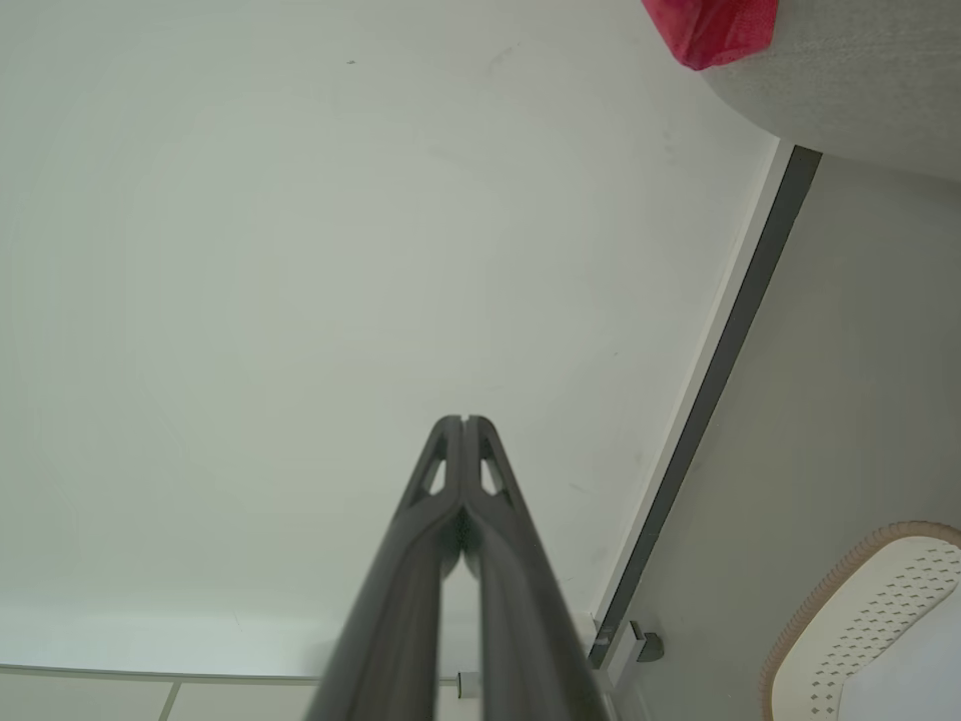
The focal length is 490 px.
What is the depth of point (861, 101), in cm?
22.8
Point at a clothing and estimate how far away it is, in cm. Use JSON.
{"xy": [712, 31], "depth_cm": 25.3}
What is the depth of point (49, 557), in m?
0.90
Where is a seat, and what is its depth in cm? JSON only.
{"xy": [933, 90], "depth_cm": 18.5}
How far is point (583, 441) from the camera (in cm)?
83.5
